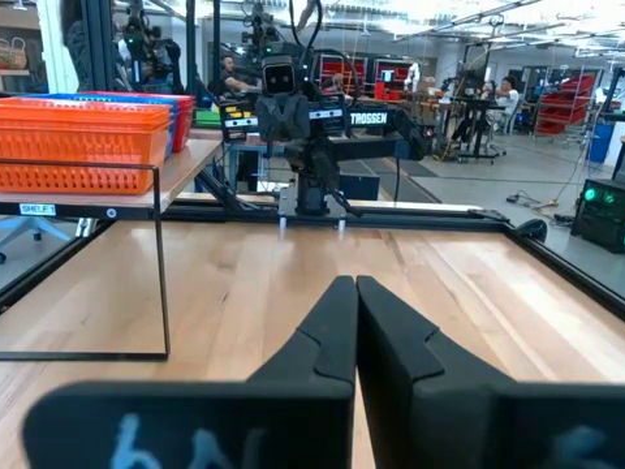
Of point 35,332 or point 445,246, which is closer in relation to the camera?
point 35,332

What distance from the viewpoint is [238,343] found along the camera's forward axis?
41.7 cm

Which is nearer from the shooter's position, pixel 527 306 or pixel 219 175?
pixel 527 306

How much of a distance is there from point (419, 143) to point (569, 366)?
0.36 metres

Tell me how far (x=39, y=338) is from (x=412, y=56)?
4769 millimetres

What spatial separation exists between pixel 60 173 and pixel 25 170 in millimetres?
27

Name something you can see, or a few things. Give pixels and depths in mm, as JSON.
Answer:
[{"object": "shelf", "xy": [115, 202], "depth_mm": 338}]

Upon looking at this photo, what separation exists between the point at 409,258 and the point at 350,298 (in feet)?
1.89

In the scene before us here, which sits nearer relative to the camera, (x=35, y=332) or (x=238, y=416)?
(x=238, y=416)

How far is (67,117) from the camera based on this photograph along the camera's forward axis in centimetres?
32.4

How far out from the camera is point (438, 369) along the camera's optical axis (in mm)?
62

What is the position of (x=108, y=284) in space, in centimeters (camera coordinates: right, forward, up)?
(-24.9, 50.7, -6.1)

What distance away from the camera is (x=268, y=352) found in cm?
40.7

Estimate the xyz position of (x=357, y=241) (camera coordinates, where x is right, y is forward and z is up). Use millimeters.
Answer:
(75, 706, -12)

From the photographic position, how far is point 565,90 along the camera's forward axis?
4.47 metres

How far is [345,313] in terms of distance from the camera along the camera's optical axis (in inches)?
3.37

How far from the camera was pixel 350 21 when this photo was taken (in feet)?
14.02

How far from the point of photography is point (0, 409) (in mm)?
316
